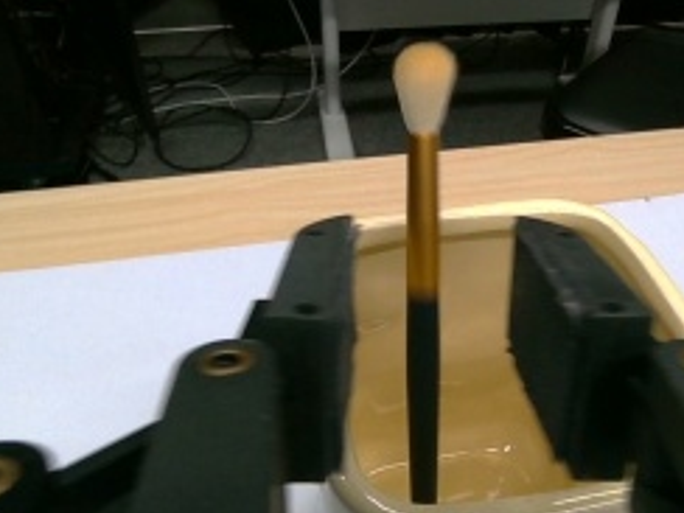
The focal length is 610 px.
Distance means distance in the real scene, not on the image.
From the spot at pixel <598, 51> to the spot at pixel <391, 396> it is 1.69 m.
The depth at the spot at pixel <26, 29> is 1.50 m.
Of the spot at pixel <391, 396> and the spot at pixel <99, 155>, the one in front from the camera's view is the spot at pixel <391, 396>.
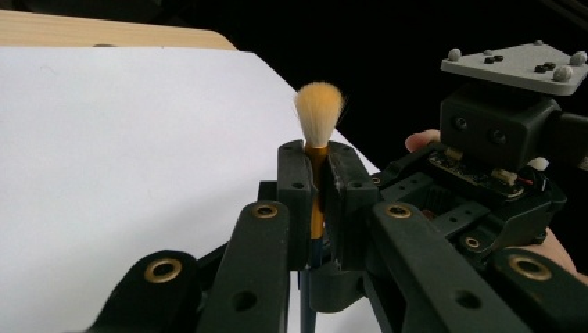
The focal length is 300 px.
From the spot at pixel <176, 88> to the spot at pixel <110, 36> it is 0.14 m.
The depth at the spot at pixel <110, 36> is 0.42 m.
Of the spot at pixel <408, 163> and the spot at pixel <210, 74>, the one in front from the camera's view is the spot at pixel <408, 163>.
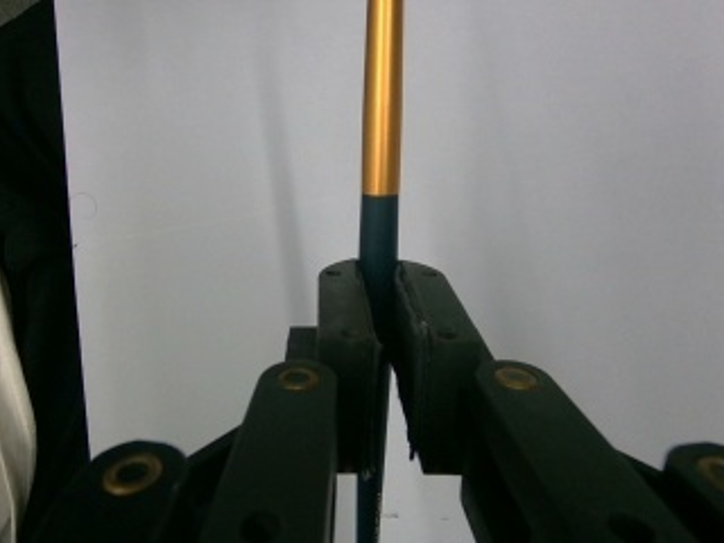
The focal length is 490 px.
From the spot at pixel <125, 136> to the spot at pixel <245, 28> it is 0.07 m.
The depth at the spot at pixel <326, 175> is 0.19 m.
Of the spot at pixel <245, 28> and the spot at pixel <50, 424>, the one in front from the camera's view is the spot at pixel <245, 28>.
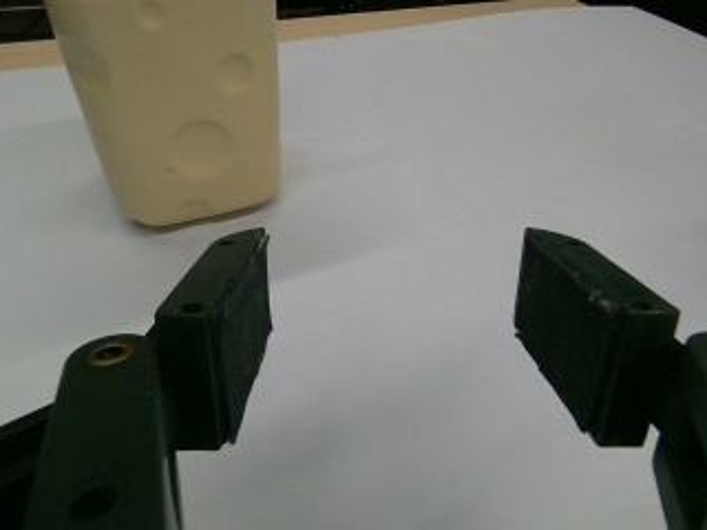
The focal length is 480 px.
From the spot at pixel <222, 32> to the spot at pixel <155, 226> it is 0.10 m.
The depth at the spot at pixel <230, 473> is 0.16 m.
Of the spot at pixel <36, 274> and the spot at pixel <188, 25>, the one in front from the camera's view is the spot at pixel <188, 25>.
